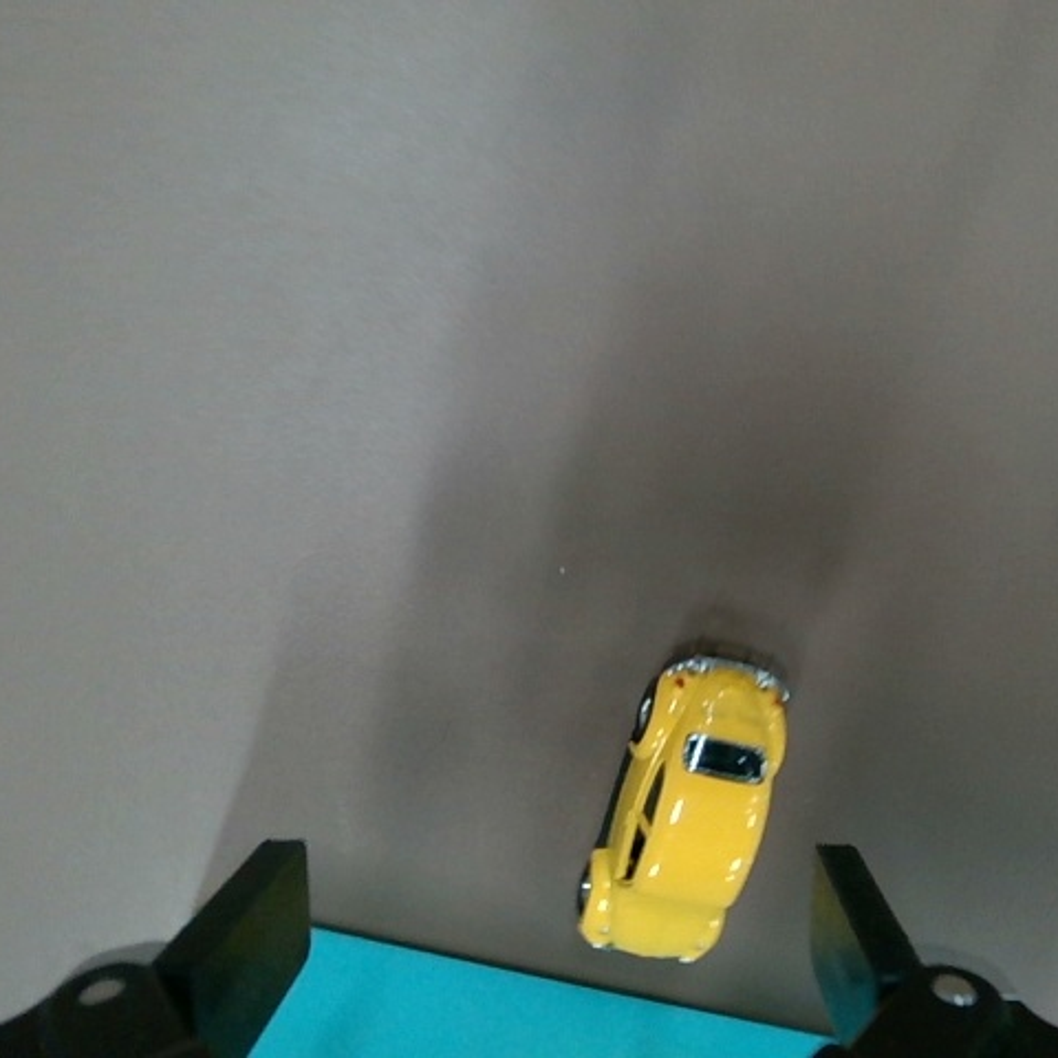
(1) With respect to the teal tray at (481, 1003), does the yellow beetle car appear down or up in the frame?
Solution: Up.
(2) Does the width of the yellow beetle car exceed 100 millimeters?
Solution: No.
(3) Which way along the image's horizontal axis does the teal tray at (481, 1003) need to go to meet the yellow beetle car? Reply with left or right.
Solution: Right.
